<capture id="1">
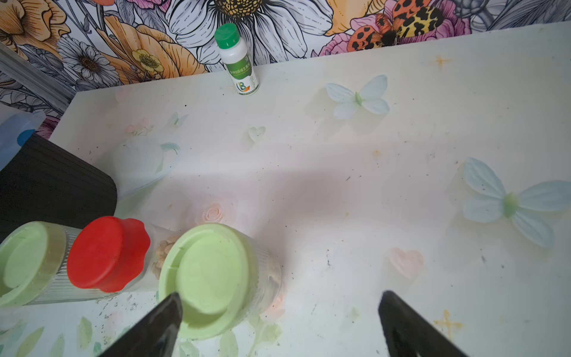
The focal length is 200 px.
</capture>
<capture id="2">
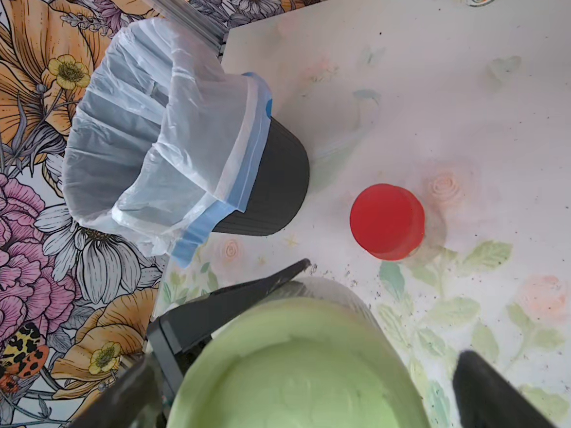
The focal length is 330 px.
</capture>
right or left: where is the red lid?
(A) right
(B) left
A

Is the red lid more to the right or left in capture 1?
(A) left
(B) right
A

